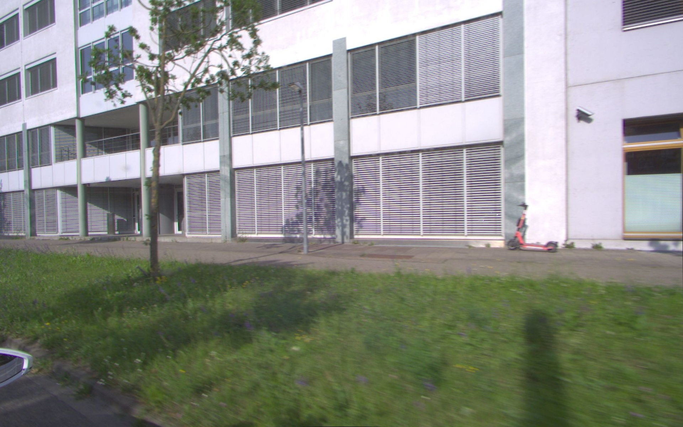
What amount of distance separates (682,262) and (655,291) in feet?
12.9

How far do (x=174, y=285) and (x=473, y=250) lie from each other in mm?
7404

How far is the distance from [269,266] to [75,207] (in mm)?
20347

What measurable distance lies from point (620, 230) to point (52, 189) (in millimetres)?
27302

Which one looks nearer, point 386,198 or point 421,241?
point 421,241

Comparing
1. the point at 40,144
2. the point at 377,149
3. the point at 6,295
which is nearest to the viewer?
the point at 6,295

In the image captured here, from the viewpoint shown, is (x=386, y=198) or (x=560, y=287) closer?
(x=560, y=287)

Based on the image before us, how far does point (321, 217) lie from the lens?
12826 millimetres

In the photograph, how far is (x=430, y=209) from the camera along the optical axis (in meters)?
11.2

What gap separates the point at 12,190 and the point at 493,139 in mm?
29301

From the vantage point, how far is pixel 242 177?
14530 mm

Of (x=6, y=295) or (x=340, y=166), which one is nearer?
(x=6, y=295)

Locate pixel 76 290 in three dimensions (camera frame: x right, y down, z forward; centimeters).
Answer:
(-464, 119, 610)

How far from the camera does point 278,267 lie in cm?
706

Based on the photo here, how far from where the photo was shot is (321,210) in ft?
42.4

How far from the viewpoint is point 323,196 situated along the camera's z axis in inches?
504

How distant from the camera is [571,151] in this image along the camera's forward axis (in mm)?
9232

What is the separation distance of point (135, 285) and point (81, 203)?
17137 mm

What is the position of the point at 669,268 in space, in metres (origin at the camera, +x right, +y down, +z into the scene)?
(6.03, 0.86, 6.43)

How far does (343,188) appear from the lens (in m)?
12.1

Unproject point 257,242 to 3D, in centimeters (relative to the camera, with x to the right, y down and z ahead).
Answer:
(-319, 82, 1325)

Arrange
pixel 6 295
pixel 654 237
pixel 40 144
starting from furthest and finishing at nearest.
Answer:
pixel 40 144
pixel 654 237
pixel 6 295

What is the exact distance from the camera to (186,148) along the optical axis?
1576 cm
